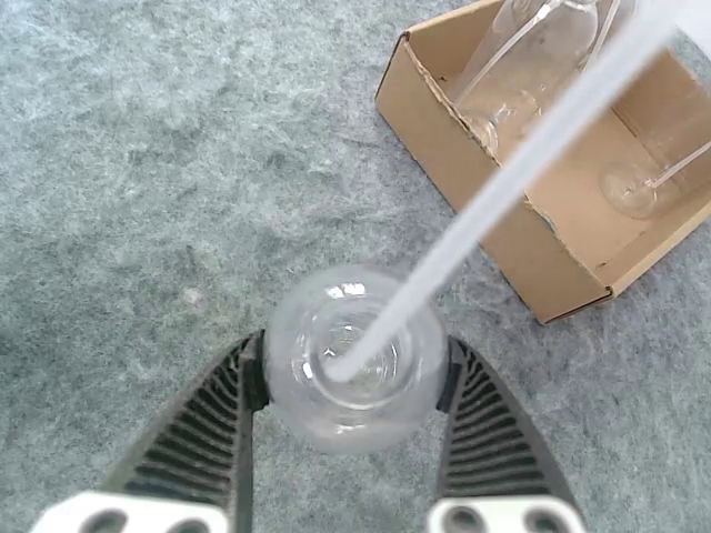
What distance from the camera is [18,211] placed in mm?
214

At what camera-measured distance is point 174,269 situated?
0.218 meters

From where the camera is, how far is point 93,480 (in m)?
0.185

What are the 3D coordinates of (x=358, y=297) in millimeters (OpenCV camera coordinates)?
(-2, 8, 130)

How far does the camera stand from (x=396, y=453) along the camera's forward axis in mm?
213

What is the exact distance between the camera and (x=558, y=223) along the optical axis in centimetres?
31.3

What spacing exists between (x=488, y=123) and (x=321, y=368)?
217 mm

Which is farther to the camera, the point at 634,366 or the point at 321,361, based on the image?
the point at 634,366

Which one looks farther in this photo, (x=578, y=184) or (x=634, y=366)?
(x=578, y=184)

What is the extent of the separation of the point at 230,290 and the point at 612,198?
250 mm

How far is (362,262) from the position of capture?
0.789ft

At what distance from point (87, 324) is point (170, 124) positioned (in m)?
0.105

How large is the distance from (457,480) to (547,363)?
17.2 centimetres

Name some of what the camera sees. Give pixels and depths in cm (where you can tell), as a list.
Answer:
- clear bottle [356,416]
- cardboard box [522,253]: 24.4 cm
- thin dip tube [523,167]

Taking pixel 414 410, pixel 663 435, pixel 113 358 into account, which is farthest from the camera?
pixel 663 435

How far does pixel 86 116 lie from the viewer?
0.783 ft

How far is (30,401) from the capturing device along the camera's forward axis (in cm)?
18.9

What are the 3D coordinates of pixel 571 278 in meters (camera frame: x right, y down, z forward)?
(0.094, 0.005, 0.231)
